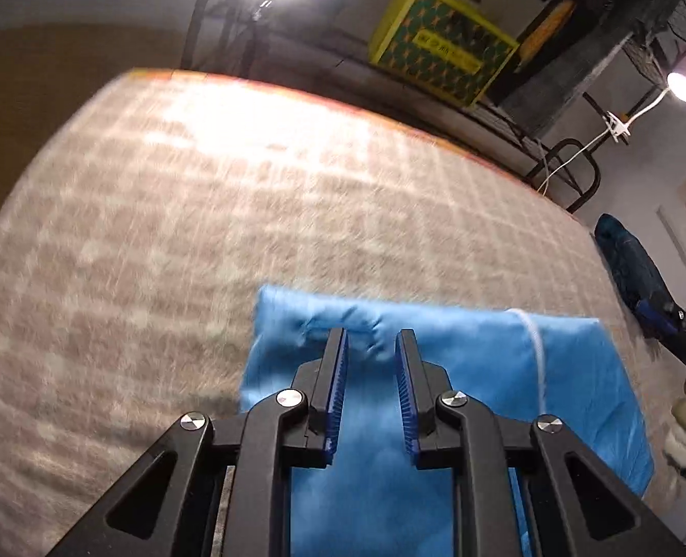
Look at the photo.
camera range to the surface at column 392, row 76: 28 inches
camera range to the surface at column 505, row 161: 50 inches
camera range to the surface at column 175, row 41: 32 inches
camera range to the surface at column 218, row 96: 11 inches
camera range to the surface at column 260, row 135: 10 inches
